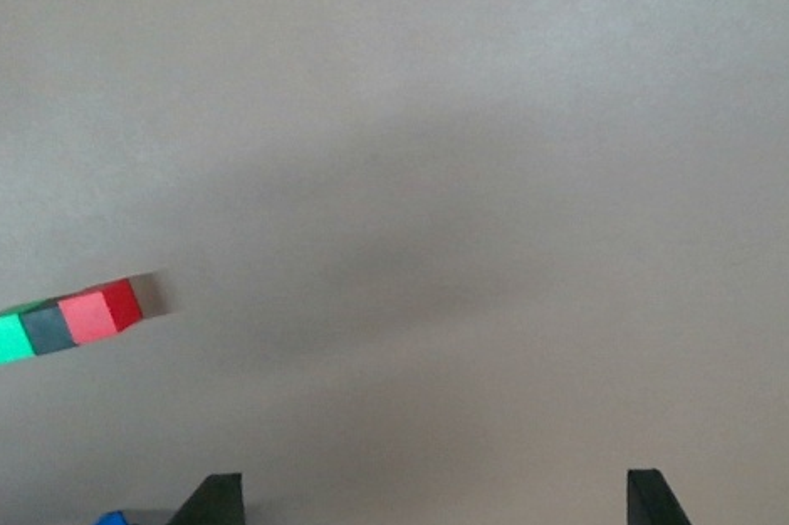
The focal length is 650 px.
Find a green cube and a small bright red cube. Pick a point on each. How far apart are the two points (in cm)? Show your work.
Green cube: at (2, 334), depth ≈ 48.3 cm
Small bright red cube: at (99, 312), depth ≈ 47.6 cm
Offset in the image plane ≈ 8.0 cm
Depth offset = 48.3 − 47.6 = 0.7 cm
Total distance = √(offset in the image plane² + depth offset²) = √(8.0² + 0.7²) = 8.0 cm
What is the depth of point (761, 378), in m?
0.516
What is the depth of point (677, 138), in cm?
47.2
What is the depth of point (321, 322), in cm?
51.4
